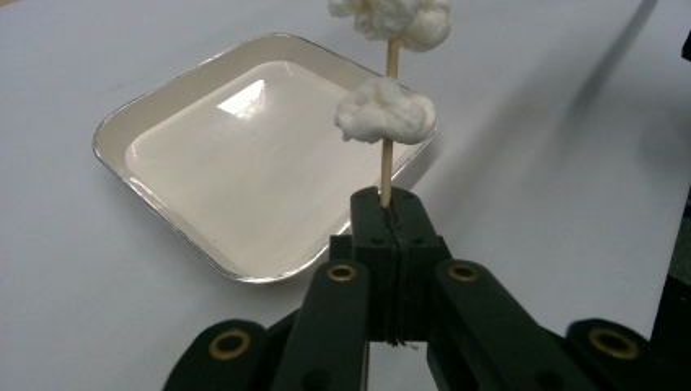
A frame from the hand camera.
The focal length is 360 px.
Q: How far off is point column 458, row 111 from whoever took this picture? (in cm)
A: Around 23.5 centimeters.
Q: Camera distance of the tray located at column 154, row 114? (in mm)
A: Around 214 millimeters.
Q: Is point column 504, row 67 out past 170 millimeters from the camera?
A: Yep.
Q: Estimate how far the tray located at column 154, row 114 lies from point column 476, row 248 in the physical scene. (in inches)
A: Around 7.9 inches.
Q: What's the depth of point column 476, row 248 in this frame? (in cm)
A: Around 17.4 centimeters.
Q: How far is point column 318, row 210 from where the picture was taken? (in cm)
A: Around 18.3 centimeters.
